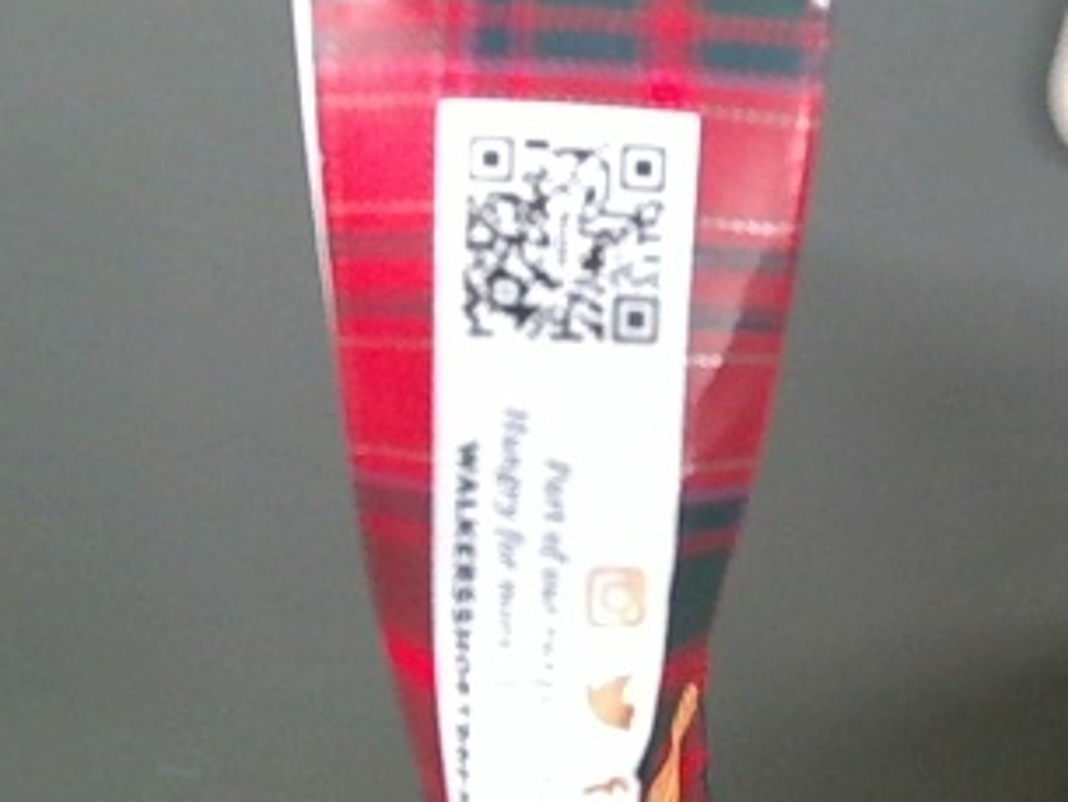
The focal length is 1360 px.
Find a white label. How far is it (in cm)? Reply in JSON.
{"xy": [562, 201], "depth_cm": 10.4}
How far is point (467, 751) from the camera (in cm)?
11.1
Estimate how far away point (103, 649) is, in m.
0.615
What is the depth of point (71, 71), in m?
0.531
